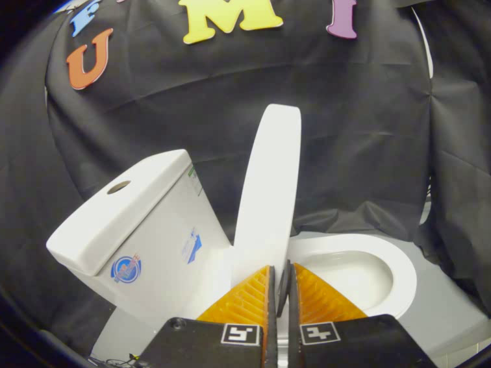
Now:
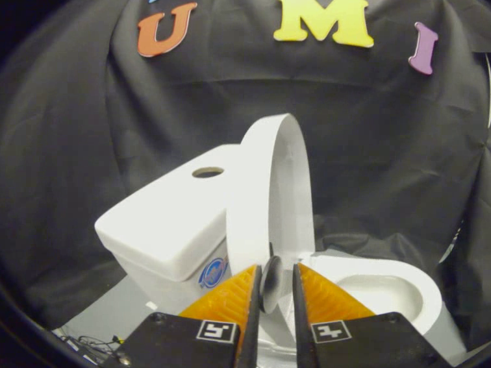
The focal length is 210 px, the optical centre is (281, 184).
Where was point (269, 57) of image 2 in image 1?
[185, 61]
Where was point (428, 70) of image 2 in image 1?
[352, 34]
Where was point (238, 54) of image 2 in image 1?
[156, 66]
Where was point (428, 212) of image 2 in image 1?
[392, 175]
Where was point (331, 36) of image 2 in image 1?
[239, 26]
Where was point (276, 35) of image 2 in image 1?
[186, 39]
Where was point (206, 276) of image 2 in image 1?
[117, 272]
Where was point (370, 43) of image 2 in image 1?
[279, 22]
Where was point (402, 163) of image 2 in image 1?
[348, 131]
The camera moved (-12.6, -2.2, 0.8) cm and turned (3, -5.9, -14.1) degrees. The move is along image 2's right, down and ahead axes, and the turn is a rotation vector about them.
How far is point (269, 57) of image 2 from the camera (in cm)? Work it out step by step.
Same point in image 1: (185, 61)
Lens distortion: too large to triangulate
Estimated depth: about 66.6 cm
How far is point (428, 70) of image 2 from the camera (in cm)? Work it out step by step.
Same point in image 1: (352, 34)
Lens distortion: too large to triangulate
Estimated depth: about 59.5 cm
